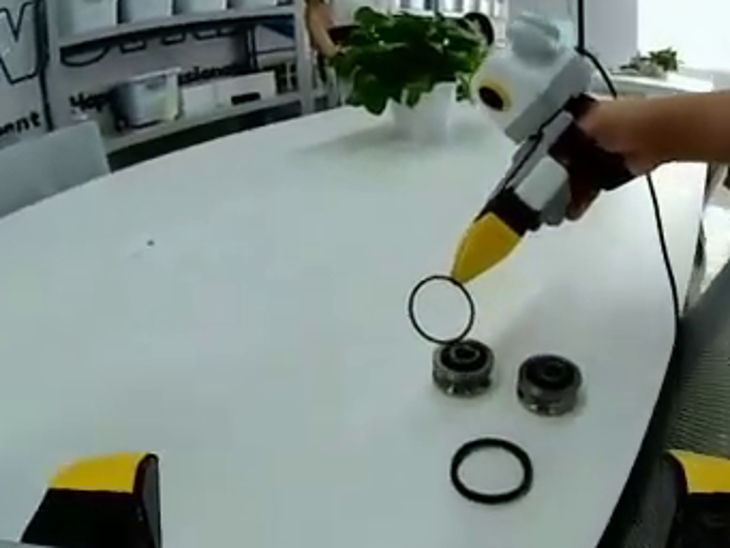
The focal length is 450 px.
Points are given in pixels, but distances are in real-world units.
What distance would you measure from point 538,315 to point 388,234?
0.22 metres

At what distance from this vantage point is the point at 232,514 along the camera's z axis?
8.72 inches

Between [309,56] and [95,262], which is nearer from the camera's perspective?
[95,262]

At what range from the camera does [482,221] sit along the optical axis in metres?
0.28

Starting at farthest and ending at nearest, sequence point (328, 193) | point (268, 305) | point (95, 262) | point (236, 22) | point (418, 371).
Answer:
point (236, 22) → point (328, 193) → point (95, 262) → point (268, 305) → point (418, 371)

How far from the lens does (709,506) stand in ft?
0.21

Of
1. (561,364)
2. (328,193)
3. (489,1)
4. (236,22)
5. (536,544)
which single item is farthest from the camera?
(489,1)

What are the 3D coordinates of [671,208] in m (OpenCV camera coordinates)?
(0.430, -0.090, 0.532)

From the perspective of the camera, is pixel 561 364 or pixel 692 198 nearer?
pixel 561 364

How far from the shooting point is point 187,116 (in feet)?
7.34

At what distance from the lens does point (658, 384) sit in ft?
0.87

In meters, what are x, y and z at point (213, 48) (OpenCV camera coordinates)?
(-1.041, -1.448, 2.603)

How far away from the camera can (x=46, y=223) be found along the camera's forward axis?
2.422 ft

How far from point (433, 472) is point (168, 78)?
2.46 metres

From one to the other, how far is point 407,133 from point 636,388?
0.81 m

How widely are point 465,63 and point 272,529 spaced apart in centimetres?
88.9

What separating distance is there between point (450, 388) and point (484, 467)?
65mm

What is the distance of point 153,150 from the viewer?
7.977 ft

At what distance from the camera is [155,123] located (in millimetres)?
2153

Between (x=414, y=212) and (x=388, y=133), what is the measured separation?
52.7 cm

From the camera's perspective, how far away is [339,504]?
0.738 ft

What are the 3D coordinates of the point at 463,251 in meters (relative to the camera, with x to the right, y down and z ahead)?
(0.062, -0.014, 0.283)

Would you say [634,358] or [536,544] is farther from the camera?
[634,358]
